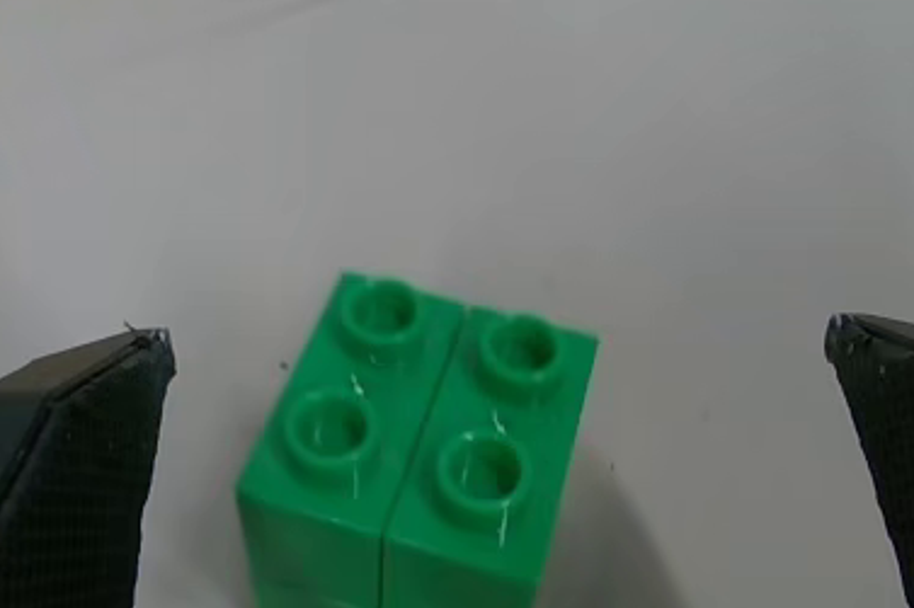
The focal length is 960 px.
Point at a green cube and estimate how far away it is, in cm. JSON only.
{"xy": [318, 485], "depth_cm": 9.7}
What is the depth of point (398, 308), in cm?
11.2
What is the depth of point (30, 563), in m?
0.066
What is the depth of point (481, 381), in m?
0.106
